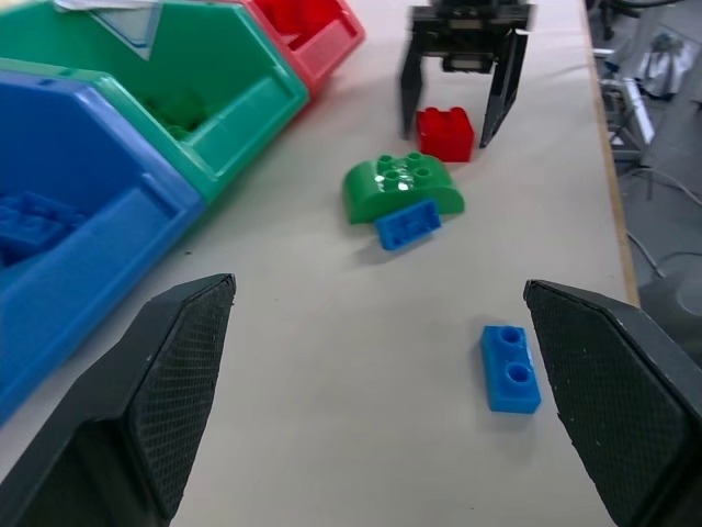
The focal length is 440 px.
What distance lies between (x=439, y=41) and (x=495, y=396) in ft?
0.726

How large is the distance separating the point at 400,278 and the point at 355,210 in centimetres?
4.6

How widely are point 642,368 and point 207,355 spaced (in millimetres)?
74

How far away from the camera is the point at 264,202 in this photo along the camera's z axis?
24.0cm

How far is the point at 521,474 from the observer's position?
5.17 inches

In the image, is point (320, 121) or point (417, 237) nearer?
point (417, 237)

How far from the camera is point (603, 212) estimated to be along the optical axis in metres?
0.223

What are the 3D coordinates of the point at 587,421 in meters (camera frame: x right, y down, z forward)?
(0.042, 0.028, 0.077)

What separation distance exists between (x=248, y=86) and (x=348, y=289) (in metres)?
0.164

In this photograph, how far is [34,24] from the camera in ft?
0.862

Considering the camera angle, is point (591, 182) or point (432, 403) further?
point (591, 182)

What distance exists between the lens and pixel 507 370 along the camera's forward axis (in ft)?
0.502

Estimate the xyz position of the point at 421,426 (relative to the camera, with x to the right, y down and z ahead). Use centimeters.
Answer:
(2.4, 5.5, 14.7)

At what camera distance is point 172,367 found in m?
0.067

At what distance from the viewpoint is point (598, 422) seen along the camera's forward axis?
74mm

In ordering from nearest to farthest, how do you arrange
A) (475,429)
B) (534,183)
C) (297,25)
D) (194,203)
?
(475,429), (194,203), (534,183), (297,25)

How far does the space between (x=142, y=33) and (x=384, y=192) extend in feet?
0.644

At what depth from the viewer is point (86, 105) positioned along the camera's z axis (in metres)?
0.174

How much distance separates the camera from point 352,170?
235 millimetres

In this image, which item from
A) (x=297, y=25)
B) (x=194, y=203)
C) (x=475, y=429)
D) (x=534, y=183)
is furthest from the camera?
(x=297, y=25)

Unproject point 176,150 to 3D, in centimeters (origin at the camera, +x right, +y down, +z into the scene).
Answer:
(-7.7, -5.0, 19.1)

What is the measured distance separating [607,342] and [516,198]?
17.6 centimetres

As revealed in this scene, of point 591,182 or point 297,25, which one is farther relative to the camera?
point 297,25
